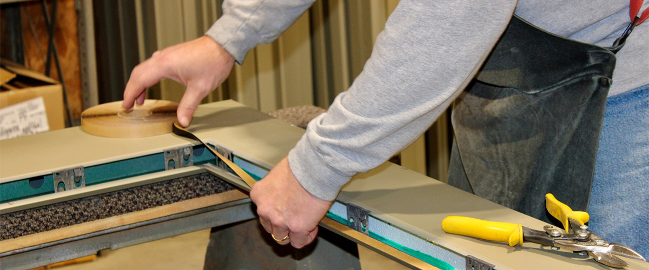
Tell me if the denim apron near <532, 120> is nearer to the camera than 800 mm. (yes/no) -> No.
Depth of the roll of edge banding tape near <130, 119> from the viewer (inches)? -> Roughly 63.4 in.
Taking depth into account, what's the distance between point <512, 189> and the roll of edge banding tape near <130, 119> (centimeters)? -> Roughly 74.0 cm.
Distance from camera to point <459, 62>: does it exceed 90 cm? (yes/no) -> Yes.
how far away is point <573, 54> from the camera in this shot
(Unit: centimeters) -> Roughly 129.2 cm.
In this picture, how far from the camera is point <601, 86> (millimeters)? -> Roughly 1285 mm.
